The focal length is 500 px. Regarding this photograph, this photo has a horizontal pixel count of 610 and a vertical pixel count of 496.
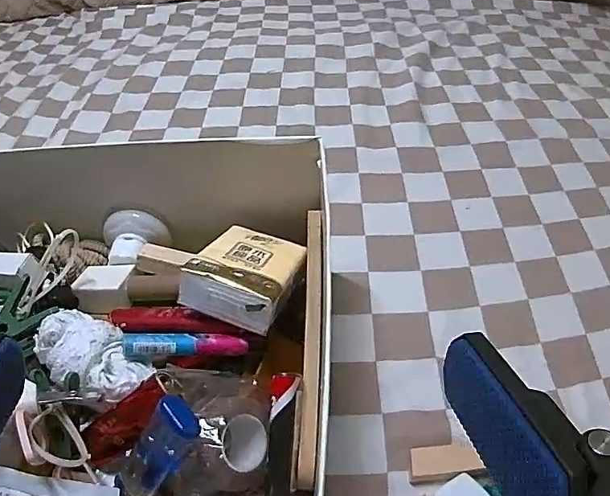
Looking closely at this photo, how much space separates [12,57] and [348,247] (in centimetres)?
64.5

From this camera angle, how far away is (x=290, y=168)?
0.299m

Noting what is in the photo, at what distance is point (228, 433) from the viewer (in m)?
0.213

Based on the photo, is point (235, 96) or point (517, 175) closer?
point (517, 175)

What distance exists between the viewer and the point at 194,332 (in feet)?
0.869

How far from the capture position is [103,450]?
0.216 meters

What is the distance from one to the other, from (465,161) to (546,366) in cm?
21.8

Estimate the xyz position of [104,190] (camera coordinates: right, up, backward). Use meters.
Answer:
(-0.135, 0.038, -0.316)

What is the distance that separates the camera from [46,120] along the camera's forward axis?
0.523 meters

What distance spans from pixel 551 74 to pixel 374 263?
15.67 inches

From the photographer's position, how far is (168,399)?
0.180m

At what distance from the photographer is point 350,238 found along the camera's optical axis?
0.386m

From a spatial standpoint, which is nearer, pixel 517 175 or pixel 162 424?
pixel 162 424

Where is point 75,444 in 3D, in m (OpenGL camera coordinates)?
(-0.112, -0.103, -0.220)

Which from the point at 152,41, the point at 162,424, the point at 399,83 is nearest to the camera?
the point at 162,424

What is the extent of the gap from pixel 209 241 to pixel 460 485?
0.745 feet

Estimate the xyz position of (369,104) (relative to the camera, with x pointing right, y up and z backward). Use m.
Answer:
(0.071, 0.152, -0.513)

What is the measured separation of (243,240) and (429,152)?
0.787ft

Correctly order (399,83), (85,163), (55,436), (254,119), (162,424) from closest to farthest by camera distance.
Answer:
1. (162,424)
2. (55,436)
3. (85,163)
4. (254,119)
5. (399,83)

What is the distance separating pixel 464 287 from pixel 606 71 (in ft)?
1.479

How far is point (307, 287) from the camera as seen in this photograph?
0.907 feet

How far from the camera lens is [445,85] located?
21.22 inches

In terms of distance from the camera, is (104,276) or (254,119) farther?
(254,119)
